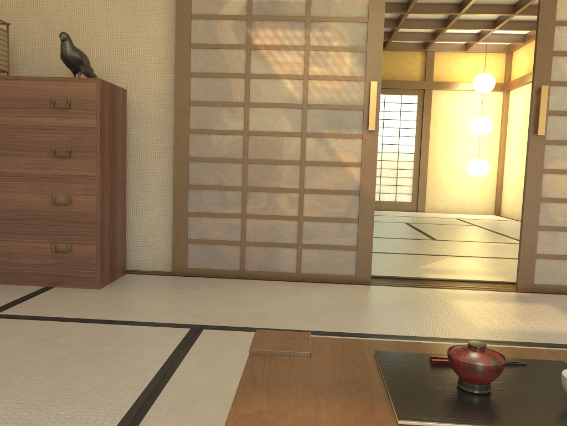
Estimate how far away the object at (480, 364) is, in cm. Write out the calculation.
Edges: (448, 362), (506, 362)
Physical span ≈ 10.5 cm
Span in the image = 506 - 448 = 58 px
Focal length ≈ 490 px
Depth = focal length × physical span / span in the image = 490 × 10.5 / 58 = 88.7 cm
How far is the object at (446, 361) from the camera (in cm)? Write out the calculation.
Edges: (430, 359), (526, 365)
Physical span ≈ 19.9 cm
Span in the image = √((526 - 430)² + (365 - 359)²) = 96 px
Depth = focal length × physical span / span in the image = 490 × 19.9 / 96 = 101.6 cm
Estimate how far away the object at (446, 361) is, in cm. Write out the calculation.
Edges: (430, 361), (526, 362)
Physical span ≈ 20.1 cm
Span in the image = √((526 - 430)² + (362 - 361)²) = 96 px
Depth = focal length × physical span / span in the image = 490 × 20.1 / 96 = 102.6 cm
